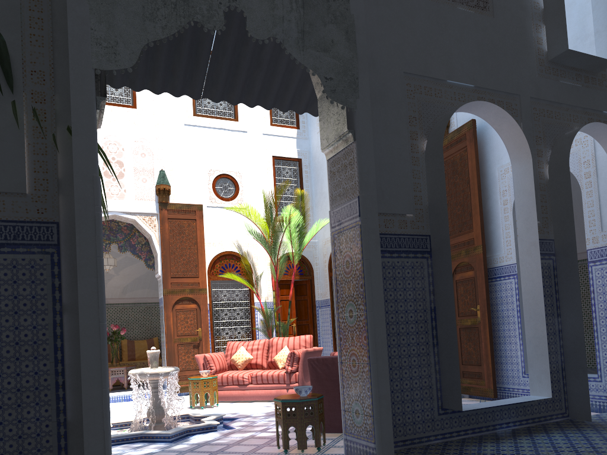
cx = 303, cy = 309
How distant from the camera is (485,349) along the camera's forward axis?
459cm

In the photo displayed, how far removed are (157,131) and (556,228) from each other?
17.7ft

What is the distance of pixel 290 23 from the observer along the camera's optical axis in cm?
220

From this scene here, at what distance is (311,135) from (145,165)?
2520 mm

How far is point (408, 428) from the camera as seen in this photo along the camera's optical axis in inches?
105

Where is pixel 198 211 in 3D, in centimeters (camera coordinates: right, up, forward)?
(-140, 131, 695)

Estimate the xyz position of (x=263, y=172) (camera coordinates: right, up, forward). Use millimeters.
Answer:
(-575, 1977, 7467)

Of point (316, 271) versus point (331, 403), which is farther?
point (316, 271)

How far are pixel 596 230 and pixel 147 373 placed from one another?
3.51 metres

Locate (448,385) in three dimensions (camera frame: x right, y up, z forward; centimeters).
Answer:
(76, -40, 272)

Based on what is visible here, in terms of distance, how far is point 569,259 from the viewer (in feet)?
10.3

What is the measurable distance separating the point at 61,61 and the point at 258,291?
465 centimetres

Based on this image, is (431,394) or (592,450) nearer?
(592,450)

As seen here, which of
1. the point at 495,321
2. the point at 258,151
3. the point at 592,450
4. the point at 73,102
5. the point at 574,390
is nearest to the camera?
the point at 73,102

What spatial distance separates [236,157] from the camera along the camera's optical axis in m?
7.31

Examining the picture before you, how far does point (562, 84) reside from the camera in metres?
3.35

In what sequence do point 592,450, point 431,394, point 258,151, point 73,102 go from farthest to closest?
point 258,151 > point 431,394 > point 592,450 > point 73,102

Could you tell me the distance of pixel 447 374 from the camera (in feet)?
8.94

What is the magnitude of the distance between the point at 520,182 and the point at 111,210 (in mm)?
5088

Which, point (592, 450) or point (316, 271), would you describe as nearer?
point (592, 450)

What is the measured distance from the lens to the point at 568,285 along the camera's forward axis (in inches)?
124

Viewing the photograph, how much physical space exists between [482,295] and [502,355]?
56 centimetres

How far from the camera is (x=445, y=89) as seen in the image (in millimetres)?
2932
